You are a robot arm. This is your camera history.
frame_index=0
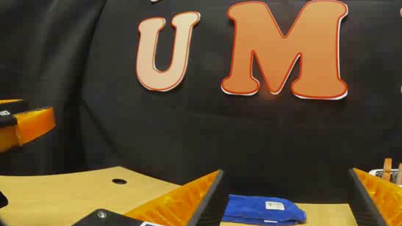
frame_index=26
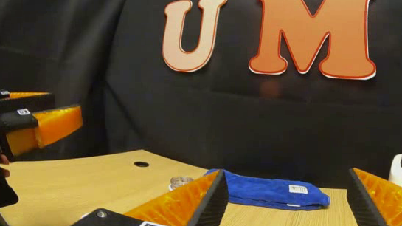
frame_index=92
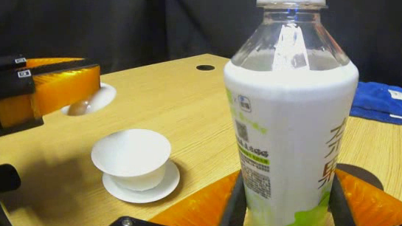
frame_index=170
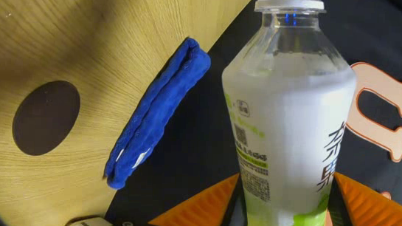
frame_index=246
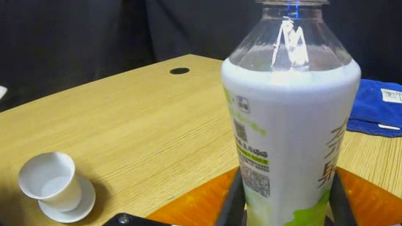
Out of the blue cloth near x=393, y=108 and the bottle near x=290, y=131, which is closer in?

the bottle

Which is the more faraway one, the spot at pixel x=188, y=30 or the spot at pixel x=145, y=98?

the spot at pixel x=188, y=30

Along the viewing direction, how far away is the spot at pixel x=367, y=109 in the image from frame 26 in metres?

roughly 0.449 m

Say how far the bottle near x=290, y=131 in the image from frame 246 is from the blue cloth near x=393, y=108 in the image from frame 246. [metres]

roughly 0.264 m

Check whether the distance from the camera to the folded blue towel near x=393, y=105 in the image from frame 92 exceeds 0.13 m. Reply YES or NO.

YES

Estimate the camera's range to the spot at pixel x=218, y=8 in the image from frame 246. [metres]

roughly 0.562 m

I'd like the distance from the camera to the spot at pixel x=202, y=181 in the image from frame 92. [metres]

roughly 0.270 m

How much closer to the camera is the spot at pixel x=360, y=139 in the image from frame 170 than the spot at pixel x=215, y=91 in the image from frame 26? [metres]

0.188 m

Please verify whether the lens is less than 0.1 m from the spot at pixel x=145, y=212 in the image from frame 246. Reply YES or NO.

NO

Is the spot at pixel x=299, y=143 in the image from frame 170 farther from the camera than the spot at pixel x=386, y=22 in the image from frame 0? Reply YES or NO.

NO

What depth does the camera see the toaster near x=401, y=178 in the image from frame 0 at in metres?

roughly 0.323 m

